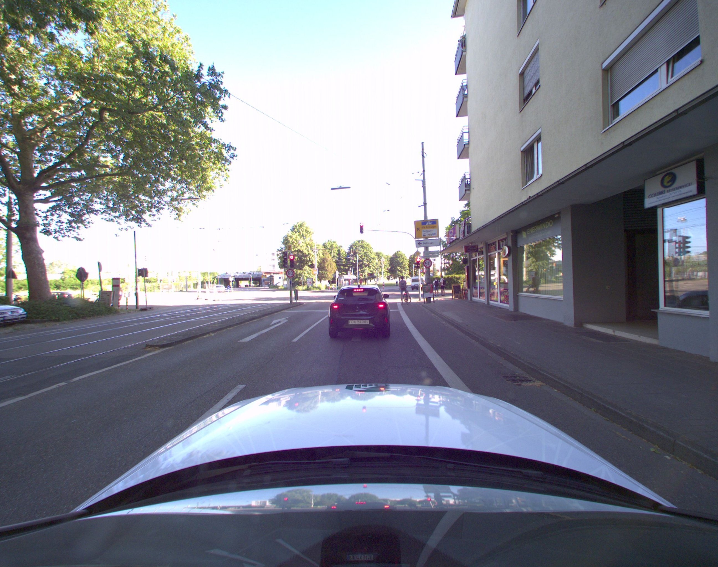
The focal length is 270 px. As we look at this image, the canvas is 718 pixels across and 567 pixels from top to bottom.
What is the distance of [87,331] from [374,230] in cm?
1661

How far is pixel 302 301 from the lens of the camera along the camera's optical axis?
72.3ft

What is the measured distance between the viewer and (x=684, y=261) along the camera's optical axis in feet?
14.9

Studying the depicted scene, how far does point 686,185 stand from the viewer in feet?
14.0

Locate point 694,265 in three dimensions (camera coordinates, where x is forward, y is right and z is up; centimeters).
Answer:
(439, 539, 27)

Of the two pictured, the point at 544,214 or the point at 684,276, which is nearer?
the point at 684,276

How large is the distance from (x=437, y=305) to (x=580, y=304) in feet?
25.9

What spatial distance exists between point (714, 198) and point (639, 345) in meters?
2.59

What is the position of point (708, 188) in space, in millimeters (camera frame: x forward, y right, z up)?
(3965, 5090, 1360)

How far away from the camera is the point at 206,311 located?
15.4m

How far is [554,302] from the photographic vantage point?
817 centimetres

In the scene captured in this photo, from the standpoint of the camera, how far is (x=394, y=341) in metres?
6.96

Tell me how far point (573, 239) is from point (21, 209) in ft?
82.1

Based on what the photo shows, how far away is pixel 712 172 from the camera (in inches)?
155

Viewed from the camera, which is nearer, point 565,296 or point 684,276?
point 684,276

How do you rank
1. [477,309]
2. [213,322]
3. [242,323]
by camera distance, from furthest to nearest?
[477,309] > [213,322] > [242,323]

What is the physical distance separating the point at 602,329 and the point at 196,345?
9.75 m

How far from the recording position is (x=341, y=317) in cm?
713

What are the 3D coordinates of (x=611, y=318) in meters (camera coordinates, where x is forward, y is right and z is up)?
(6.94, 6.41, -0.94)

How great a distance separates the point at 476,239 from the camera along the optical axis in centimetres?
1297

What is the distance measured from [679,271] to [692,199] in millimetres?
1184

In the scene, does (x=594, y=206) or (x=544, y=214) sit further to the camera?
(x=544, y=214)

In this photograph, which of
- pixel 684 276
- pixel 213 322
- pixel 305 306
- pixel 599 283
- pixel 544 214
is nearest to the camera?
pixel 684 276
